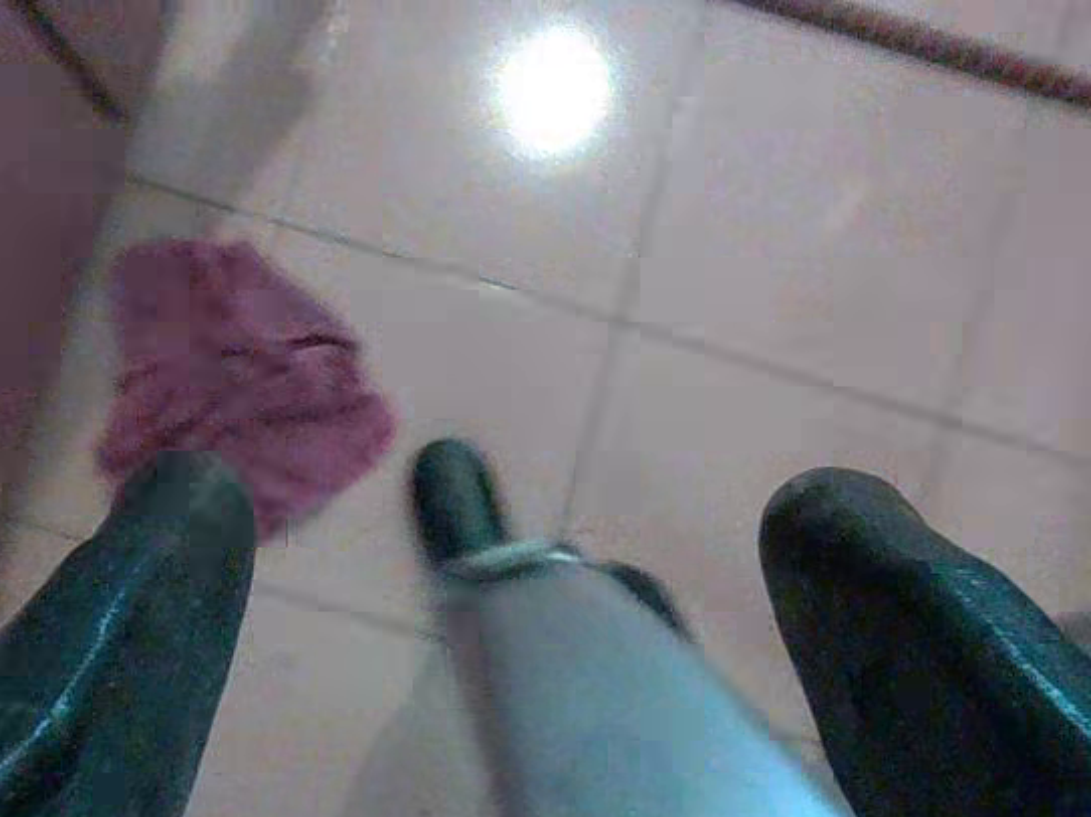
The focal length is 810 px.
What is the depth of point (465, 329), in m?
0.675
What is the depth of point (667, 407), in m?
0.678
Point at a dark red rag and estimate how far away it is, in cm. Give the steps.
Location: (236, 371)
Opposite edges: (114, 379), (385, 401)
Span in pixels = sqrt((385 - 114)^2 + (401 - 379)^2) = 272 px
True span ≈ 22.5 cm
Depth = focal length * true span / span in pixels = 810 * 22.5 / 272 = 67.0 cm
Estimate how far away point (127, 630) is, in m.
0.065
